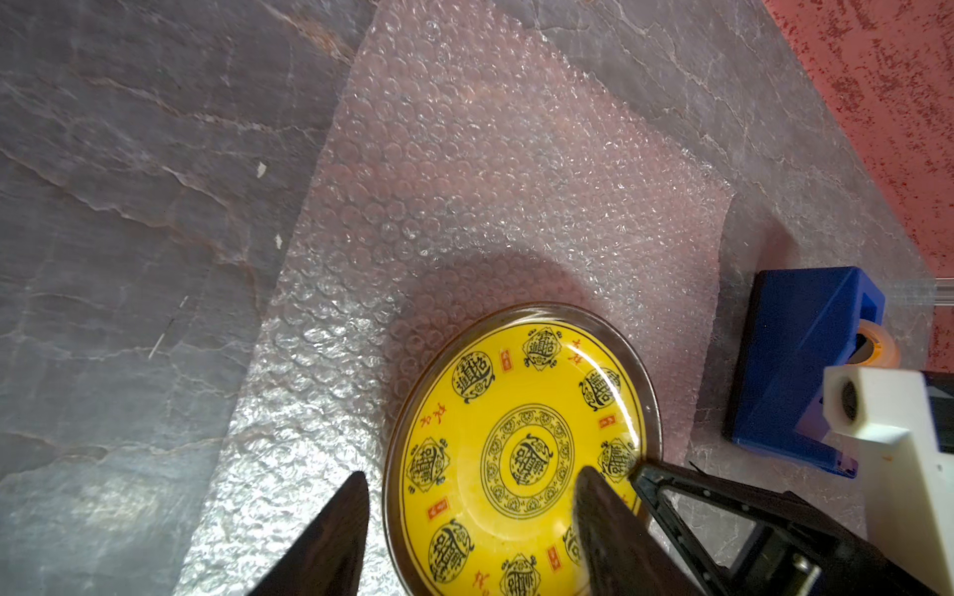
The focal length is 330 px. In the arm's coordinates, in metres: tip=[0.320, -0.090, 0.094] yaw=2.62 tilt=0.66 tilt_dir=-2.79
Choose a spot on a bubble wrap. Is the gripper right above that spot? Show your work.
Bubble wrap: pixel (498, 191)
Going straight down, the gripper lands at: (413, 418)
Error right in the picture: about 0.057 m
Error up in the picture: about 0.110 m
Picture right, in the arm's axes = (cos(yaw), sin(yaw)) = (cos(2.62), sin(2.62)) = (-0.867, 0.498)
Picture up, in the arm's axes = (-sin(yaw), cos(yaw)) = (-0.498, -0.867)
Move = error right * picture right + error up * picture up = 0.057 * (-0.867, 0.498) + 0.110 * (-0.498, -0.867) = (-0.104, -0.067) m
Target = tip + move = (0.320, -0.090) + (-0.104, -0.067) = (0.216, -0.157) m
Length of the move = sqrt((-0.104)^2 + (-0.067)^2) = 0.124 m
Lined up (within 0.02 m)? 0.124 >= 0.02, so no
